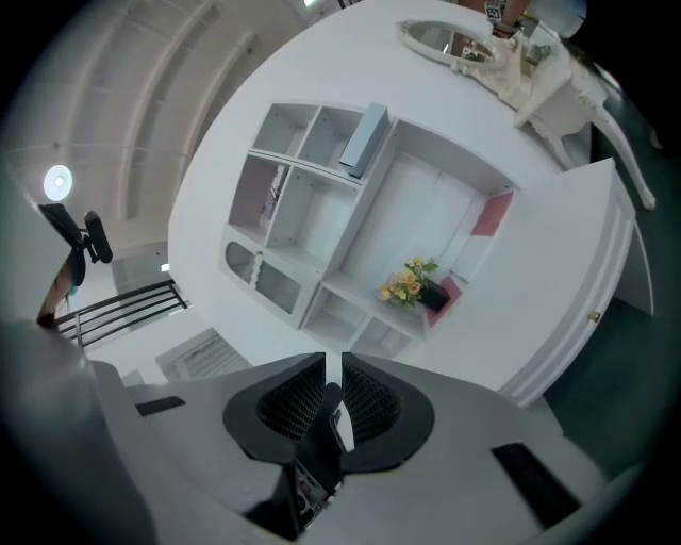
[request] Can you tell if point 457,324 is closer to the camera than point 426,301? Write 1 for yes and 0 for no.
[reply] 1
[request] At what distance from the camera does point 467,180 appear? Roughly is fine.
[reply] It's 56 cm away.
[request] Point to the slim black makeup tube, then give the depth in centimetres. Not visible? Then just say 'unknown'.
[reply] unknown
